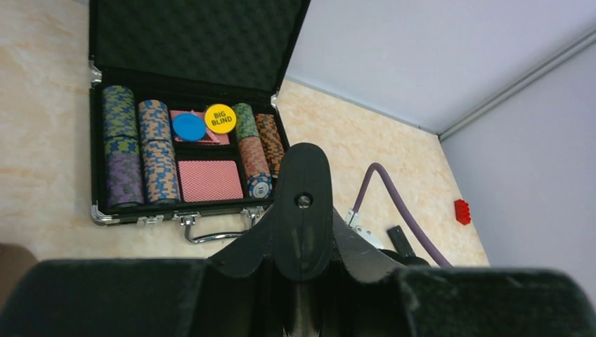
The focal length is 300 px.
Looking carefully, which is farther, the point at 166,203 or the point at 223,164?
the point at 223,164

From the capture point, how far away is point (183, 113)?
478 mm

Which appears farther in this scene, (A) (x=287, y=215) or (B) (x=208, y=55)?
(B) (x=208, y=55)

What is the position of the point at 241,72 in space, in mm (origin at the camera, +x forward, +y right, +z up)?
(531, -108, 168)

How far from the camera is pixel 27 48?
425mm

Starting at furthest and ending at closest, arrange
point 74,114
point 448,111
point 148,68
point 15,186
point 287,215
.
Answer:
1. point 448,111
2. point 148,68
3. point 74,114
4. point 15,186
5. point 287,215

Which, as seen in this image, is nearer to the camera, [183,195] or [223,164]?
[183,195]

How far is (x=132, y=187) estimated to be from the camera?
36.1 centimetres

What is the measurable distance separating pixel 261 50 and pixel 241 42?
0.125 feet

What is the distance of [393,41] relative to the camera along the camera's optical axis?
0.680 m

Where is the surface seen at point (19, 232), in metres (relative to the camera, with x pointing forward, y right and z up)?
(0.322, -0.304, -0.069)

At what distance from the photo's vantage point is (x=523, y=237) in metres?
0.775

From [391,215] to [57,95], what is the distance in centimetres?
61.9

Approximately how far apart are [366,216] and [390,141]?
275 mm

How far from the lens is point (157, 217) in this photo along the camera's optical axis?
37.0cm

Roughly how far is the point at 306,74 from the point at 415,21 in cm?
26.0

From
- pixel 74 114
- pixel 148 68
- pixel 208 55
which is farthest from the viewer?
pixel 208 55

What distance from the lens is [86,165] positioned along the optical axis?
0.389 metres

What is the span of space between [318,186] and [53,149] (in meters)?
0.436

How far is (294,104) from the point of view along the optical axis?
26.53 inches

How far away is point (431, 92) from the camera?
84.8cm

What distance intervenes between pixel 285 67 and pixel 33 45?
37.5cm

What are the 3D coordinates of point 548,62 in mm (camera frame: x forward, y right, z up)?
(783, 641, 276)
